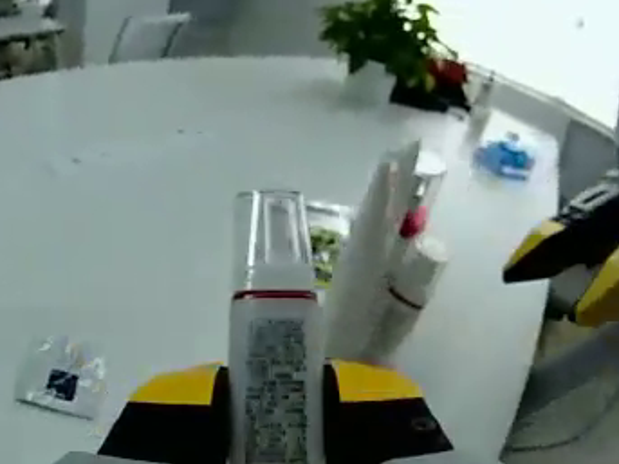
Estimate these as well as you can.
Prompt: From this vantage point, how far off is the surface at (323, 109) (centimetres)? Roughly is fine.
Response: 90 cm

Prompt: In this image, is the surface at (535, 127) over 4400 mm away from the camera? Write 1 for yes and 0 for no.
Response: 0

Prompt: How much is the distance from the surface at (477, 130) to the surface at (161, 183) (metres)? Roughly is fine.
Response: 0.97 m

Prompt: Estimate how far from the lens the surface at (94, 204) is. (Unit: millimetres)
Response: 385 mm

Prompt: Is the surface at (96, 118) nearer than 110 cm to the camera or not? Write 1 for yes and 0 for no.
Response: 1

